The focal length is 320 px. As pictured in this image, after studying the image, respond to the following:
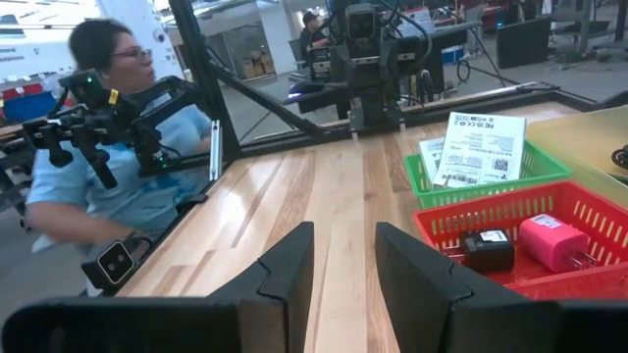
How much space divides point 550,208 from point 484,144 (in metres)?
0.100

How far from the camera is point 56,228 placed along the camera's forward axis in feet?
2.176

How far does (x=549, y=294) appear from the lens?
237mm

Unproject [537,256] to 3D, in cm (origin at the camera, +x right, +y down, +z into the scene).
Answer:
(20.8, 7.3, 29.7)

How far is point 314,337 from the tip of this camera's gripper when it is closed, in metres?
0.202

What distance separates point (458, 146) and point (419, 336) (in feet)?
1.185

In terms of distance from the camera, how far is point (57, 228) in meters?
0.664

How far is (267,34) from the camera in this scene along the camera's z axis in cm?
343.3

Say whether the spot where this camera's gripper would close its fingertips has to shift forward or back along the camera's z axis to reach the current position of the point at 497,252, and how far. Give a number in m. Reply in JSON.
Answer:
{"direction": "forward", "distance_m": 0.175}

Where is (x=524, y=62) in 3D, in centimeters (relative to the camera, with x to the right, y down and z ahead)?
(227.2, -127.2, 343.5)

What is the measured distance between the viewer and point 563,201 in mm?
311

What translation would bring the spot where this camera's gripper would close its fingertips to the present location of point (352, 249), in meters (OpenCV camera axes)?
(0.032, 0.063, 0.261)

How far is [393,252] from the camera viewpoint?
0.283 ft

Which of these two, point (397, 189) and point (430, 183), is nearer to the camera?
point (430, 183)

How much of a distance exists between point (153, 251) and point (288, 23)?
3.392 metres

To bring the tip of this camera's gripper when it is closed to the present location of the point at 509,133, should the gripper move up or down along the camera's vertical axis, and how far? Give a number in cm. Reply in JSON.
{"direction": "up", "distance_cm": 7.2}

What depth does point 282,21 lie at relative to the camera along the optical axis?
338.0 centimetres

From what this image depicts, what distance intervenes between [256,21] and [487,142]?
3.639 m

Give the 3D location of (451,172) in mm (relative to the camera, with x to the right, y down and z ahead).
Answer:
(160, -8, 374)

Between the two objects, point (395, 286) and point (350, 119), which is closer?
point (395, 286)

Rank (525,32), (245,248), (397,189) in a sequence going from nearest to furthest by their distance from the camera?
1. (245,248)
2. (397,189)
3. (525,32)

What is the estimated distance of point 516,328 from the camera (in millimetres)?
43

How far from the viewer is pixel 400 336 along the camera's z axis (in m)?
0.083

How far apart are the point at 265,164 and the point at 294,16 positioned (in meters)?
3.122

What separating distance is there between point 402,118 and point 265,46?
3.150 meters

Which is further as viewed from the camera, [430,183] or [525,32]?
[525,32]

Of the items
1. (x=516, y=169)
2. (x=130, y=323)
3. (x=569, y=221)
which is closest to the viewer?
(x=130, y=323)
